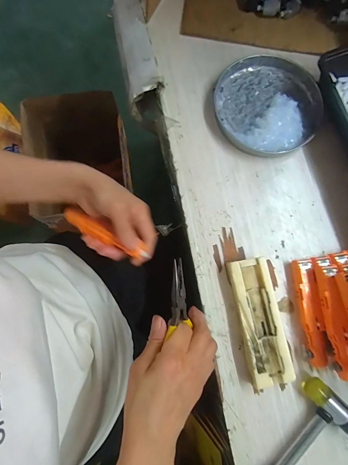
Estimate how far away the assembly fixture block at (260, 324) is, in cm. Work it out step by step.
Edges: (249, 259), (282, 389)
Real size ≈ 15.7 cm
Apparent size = √((282 - 249)² + (389 - 259)²) = 134 px
Focal length ≈ 270 px
Depth = focal length · real size / apparent size = 270 · 15.7 / 134 = 31.6 cm
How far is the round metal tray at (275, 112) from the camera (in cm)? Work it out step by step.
Edges: (213, 106), (324, 106)
Real size ≈ 15.1 cm
Apparent size = 324 - 213 = 111 px
Depth = focal length · real size / apparent size = 270 · 15.1 / 111 = 36.7 cm
